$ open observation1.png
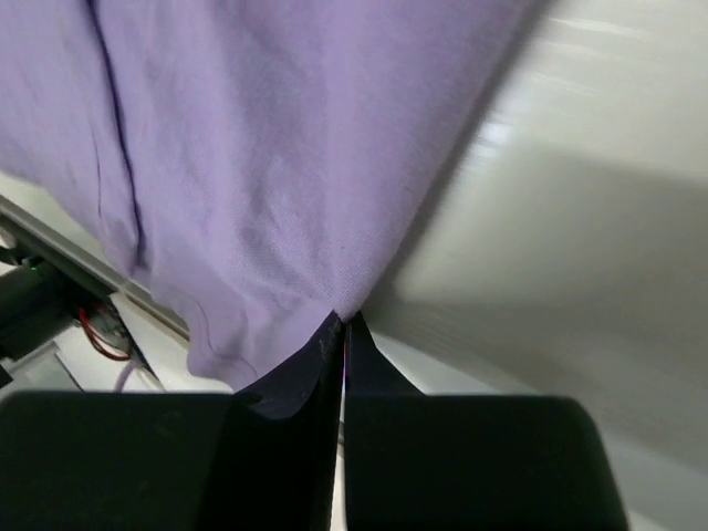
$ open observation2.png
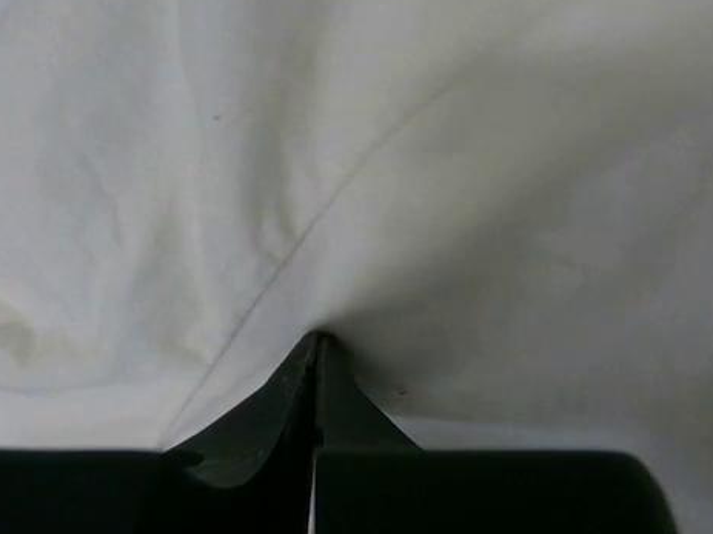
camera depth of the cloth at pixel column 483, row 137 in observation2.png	10.7 cm
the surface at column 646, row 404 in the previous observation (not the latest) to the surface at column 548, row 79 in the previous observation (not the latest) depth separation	2.5 cm
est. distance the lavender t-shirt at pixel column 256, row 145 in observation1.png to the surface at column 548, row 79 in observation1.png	8.4 cm
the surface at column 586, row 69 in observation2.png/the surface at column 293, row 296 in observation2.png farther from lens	the surface at column 293, row 296 in observation2.png
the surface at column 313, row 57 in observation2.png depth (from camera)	11.4 cm
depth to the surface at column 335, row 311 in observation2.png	13.9 cm
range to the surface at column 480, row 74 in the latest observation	10.3 cm
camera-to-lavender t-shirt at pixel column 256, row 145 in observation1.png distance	12.9 cm
